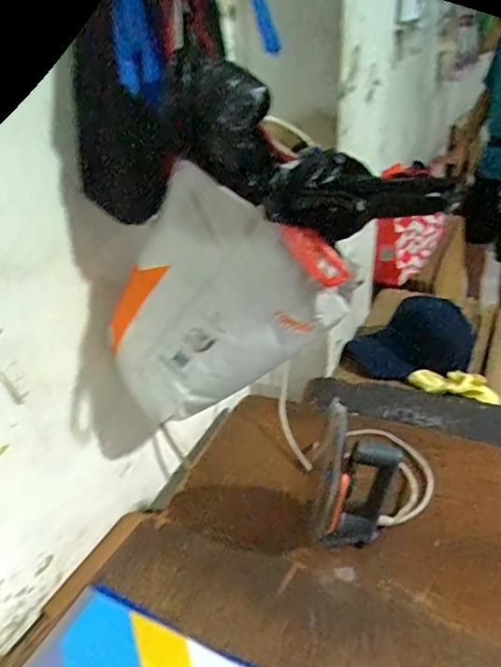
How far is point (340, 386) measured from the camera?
40.21 inches

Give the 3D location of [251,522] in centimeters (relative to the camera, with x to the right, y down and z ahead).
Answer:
(0.2, 27.0, 74.6)

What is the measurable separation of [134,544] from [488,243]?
2.46 m

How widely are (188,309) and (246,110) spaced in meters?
0.21

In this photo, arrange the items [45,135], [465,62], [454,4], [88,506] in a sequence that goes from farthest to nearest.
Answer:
[465,62] → [454,4] → [88,506] → [45,135]

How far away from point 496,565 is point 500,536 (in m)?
0.05

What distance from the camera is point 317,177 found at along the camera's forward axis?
51.8cm

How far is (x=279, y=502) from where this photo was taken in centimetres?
77.1

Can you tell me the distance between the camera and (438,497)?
768 millimetres

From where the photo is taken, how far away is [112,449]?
73.3 centimetres

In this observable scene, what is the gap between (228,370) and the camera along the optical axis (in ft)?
1.99

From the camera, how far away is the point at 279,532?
735 millimetres

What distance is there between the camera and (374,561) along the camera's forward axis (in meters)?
0.70

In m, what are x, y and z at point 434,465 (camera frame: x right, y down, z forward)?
(0.285, 0.205, 0.811)

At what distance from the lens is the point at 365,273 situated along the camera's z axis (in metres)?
1.27

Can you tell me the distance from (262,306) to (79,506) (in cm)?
38.1

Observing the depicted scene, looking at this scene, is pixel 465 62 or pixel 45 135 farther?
pixel 465 62

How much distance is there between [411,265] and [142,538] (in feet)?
3.29

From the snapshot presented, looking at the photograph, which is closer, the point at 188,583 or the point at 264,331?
the point at 264,331

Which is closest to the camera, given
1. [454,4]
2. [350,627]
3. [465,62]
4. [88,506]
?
[350,627]

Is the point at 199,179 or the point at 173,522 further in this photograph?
the point at 173,522

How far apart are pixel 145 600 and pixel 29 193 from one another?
50.7 centimetres

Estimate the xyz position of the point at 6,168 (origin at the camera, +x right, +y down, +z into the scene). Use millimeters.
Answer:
(-230, -155, 492)
